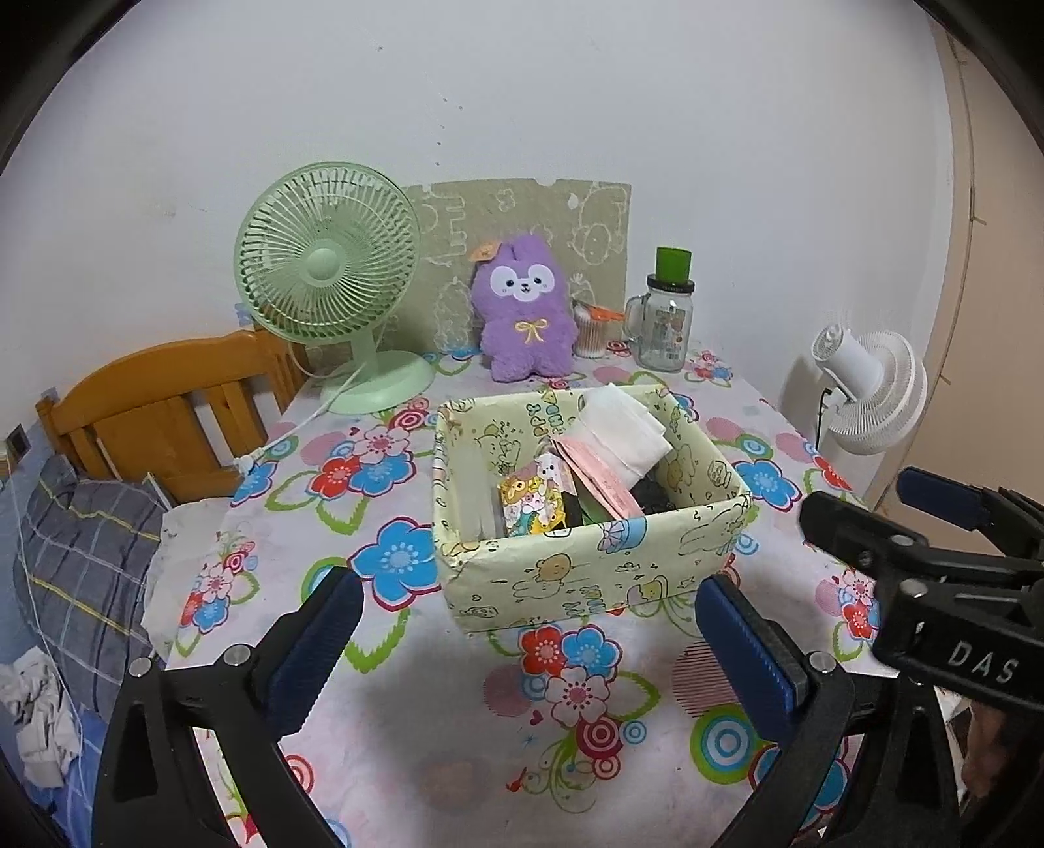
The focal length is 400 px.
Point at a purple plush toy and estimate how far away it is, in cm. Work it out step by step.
Position in the image: (520, 293)
Edges: (481, 316), (568, 300)
Span in pixels = sqrt((568 - 481)^2 + (316 - 300)^2) = 88 px
True span ≈ 12.6 cm
Depth = focal length * true span / span in pixels = 400 * 12.6 / 88 = 57.3 cm
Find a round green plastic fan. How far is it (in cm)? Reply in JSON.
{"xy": [327, 245], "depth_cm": 33.3}
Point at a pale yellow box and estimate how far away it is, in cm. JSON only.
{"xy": [516, 581], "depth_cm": 21.2}
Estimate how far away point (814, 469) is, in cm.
39.0
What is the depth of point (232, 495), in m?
0.690
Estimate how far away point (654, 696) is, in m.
0.218
